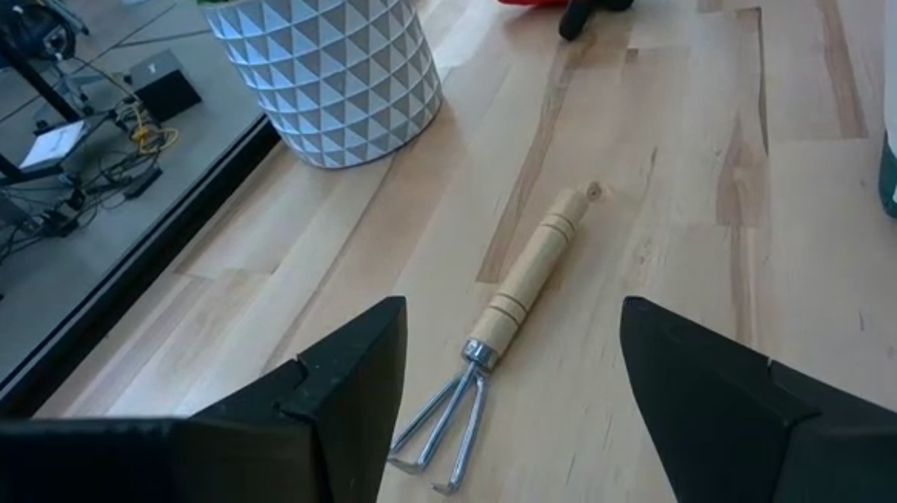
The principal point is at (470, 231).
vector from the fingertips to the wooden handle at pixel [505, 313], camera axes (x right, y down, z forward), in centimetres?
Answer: (0.5, 1.7, 10.7)
